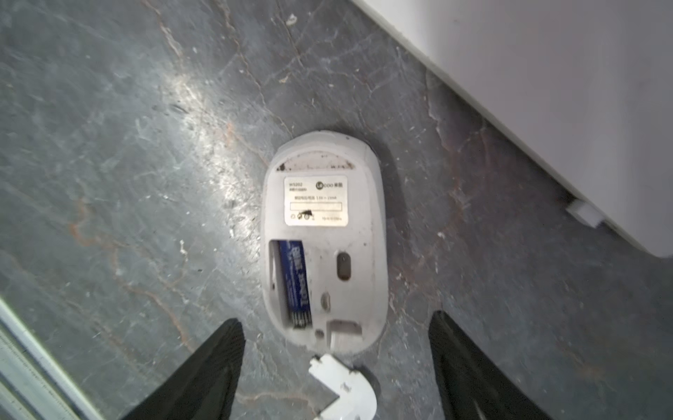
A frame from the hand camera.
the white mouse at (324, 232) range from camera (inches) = 3.7
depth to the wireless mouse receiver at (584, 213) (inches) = 4.8
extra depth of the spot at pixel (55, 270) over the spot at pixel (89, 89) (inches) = 1.0
